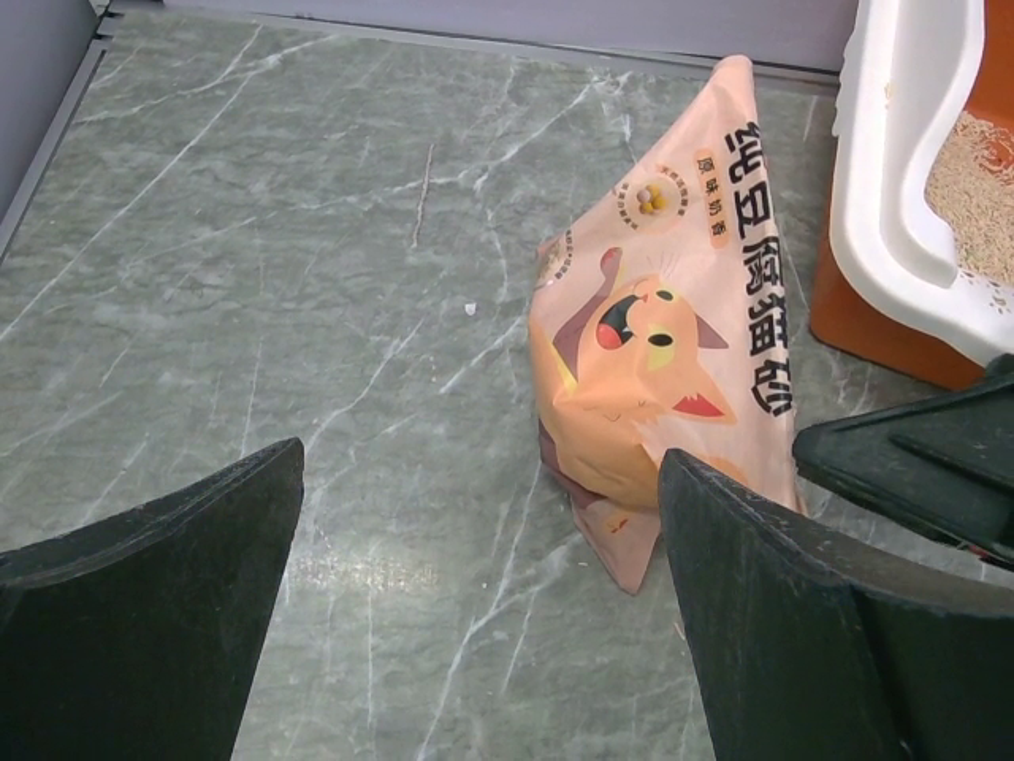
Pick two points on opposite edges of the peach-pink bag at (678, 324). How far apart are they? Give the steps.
Actual size ≈ 14.0 cm
Endpoints: (531, 339), (785, 314)
Size in pixels = √((785 − 531)² + (339 − 314)²) = 255 px
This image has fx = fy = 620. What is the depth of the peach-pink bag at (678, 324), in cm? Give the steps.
Depth = focal length × actual size / size in pixels = 620 × 14.0 / 255 = 34.0 cm
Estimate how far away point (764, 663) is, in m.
0.088
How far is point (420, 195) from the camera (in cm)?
48.1
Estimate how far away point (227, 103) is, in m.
0.502
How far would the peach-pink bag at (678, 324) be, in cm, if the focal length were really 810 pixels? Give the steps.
Depth = focal length × actual size / size in pixels = 810 × 14.0 / 255 = 44.5 cm
